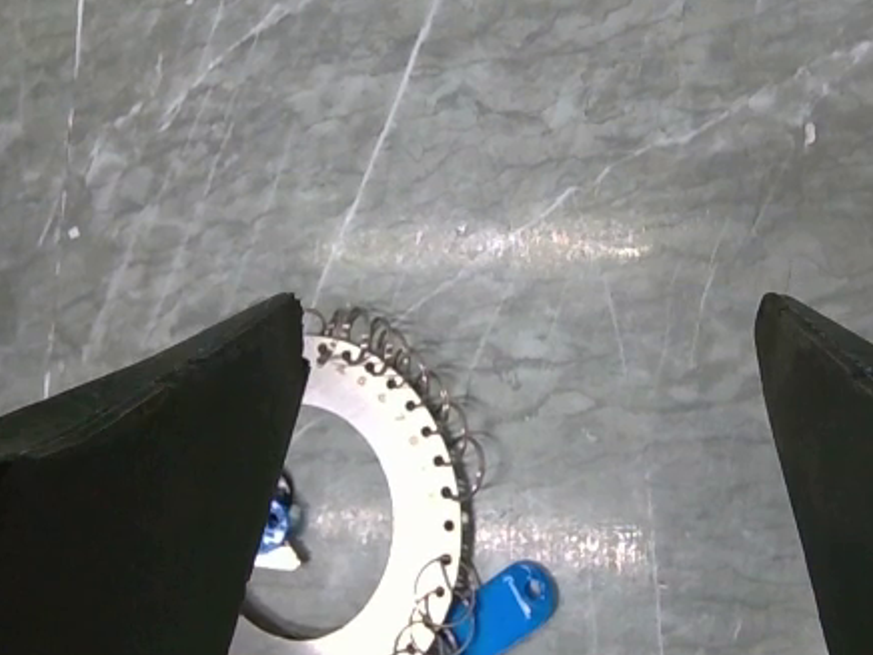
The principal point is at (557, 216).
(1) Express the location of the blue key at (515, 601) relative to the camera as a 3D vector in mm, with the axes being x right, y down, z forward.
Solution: (-14, 133, 270)
